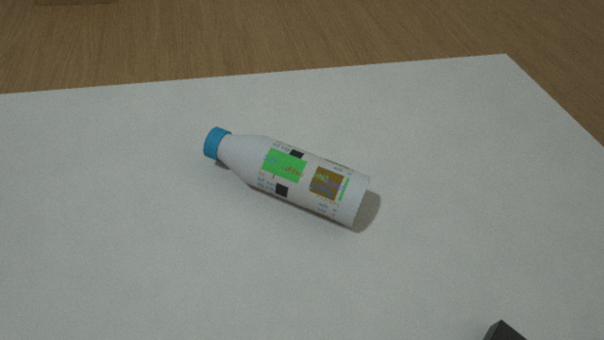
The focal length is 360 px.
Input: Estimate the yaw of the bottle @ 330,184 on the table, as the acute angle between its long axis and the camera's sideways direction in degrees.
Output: 24 deg
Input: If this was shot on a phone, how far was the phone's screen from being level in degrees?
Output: 40 deg
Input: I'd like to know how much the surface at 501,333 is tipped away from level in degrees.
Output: 1 deg
